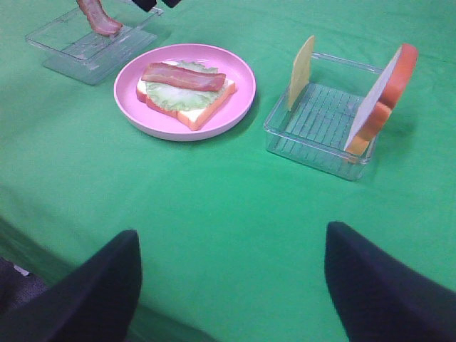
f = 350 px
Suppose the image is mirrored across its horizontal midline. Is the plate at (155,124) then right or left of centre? Left
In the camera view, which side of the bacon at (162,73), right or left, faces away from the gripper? Left
